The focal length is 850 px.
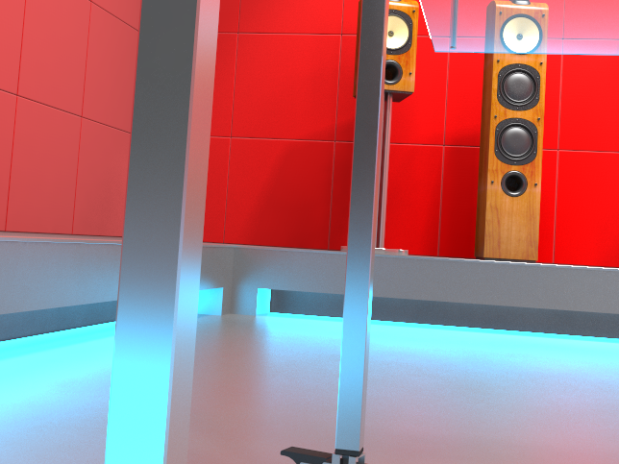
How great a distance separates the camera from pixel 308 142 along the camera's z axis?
155 inches

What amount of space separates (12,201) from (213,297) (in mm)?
829

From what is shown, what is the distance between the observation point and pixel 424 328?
3040 mm

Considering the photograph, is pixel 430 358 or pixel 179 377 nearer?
pixel 179 377

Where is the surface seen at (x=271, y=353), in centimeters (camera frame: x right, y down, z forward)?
(-9, 30, 213)

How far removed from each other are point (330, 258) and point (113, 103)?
4.75 ft

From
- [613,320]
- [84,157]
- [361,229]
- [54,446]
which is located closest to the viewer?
[361,229]

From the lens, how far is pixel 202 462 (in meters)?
1.06

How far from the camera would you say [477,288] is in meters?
2.98

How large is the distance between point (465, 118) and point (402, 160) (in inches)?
13.4

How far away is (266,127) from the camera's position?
3973 mm

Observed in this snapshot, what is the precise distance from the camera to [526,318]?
10.3 feet

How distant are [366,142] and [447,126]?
3.03m

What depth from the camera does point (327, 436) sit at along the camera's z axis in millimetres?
1240

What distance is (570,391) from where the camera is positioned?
178 centimetres

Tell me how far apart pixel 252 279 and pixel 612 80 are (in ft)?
5.96

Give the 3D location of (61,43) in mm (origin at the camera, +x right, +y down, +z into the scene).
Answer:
(-993, -757, 3424)

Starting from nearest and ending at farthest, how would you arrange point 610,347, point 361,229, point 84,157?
point 361,229 < point 610,347 < point 84,157

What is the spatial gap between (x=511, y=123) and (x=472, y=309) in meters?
0.72

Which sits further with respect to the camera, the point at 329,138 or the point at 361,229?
the point at 329,138

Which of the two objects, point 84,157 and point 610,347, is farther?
point 84,157

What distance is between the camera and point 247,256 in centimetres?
316

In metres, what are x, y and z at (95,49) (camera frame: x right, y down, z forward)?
(-0.93, -0.79, 3.71)
